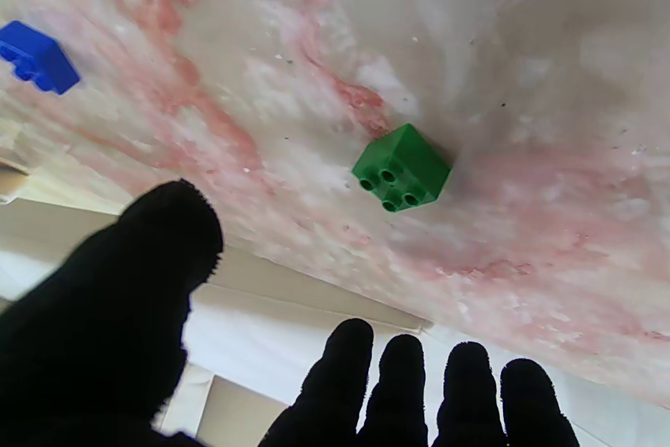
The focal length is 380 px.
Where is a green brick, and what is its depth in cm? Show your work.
Location: (401, 168)
Edges: (372, 141), (435, 201)
Size in pixels = √((435 - 372)² + (201 - 141)²) = 87 px
Actual size ≈ 4.5 cm
Depth = focal length · actual size / size in pixels = 380 · 4.5 / 87 = 19.7 cm
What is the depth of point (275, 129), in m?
0.228
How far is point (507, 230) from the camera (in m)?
0.218
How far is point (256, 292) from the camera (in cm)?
39.5
